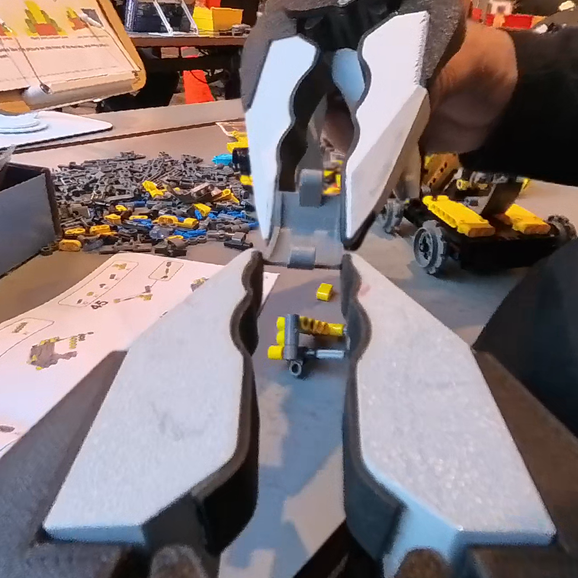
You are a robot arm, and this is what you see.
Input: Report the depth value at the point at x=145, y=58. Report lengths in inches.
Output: Approximately 84.9 in
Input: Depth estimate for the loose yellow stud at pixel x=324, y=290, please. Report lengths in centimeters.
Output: Approximately 32.2 cm
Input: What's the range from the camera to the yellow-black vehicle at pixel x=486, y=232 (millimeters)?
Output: Approximately 347 mm
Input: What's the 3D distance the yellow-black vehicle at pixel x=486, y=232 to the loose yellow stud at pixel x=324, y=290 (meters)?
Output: Approximately 0.131 m
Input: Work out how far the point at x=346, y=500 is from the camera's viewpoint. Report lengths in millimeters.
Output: Approximately 77 mm
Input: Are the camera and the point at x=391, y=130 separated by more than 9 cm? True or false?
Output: True
